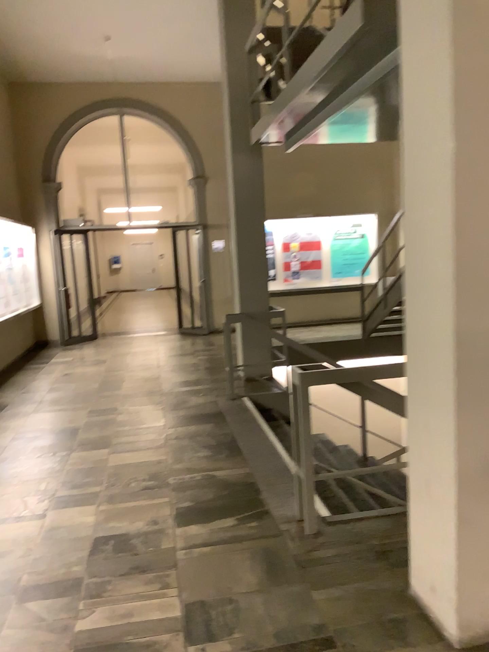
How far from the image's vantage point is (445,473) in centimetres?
209

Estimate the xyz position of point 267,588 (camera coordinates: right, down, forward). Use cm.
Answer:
(11, 124, 248)

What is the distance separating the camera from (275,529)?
9.83ft

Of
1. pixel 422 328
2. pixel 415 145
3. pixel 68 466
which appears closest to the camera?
pixel 415 145

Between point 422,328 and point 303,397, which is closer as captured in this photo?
point 422,328

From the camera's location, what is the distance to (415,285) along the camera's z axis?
207 centimetres

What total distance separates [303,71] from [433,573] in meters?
3.19

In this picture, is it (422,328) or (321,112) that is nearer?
(422,328)

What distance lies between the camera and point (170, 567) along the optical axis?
2684mm

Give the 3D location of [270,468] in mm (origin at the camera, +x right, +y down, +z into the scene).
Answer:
(187, 1057, 3820)

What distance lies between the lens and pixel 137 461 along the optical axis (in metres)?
4.10

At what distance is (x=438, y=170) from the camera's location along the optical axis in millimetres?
1927

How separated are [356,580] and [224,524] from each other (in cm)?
86

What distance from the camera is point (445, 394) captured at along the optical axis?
208 cm

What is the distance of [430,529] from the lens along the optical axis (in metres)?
2.16

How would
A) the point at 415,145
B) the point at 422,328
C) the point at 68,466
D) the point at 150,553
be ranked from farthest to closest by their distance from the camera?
the point at 68,466 > the point at 150,553 > the point at 422,328 > the point at 415,145

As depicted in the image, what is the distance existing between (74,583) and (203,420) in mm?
2460

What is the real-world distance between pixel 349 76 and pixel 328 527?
274 centimetres

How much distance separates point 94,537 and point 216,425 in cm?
194

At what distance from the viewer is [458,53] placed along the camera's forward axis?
185cm

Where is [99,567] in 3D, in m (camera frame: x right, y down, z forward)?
(-0.72, 1.25, 2.71)

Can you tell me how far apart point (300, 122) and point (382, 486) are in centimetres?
307
